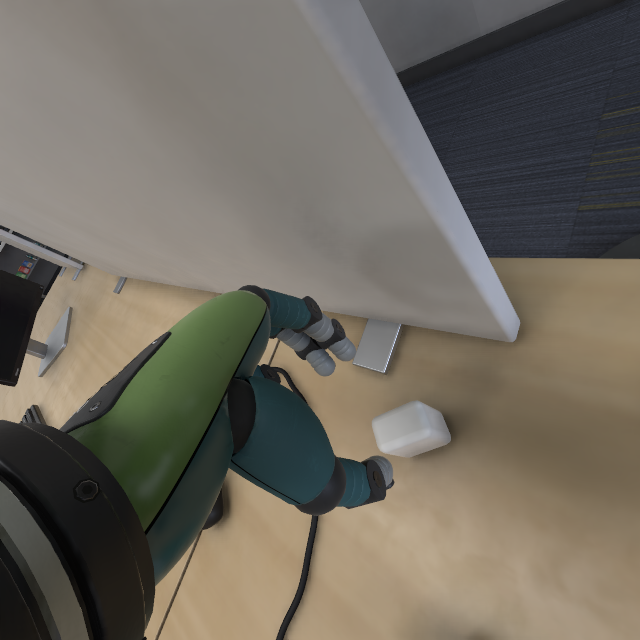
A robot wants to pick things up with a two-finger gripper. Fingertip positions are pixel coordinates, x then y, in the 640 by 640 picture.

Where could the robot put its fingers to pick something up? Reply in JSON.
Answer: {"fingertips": [[405, 401], [427, 465]]}

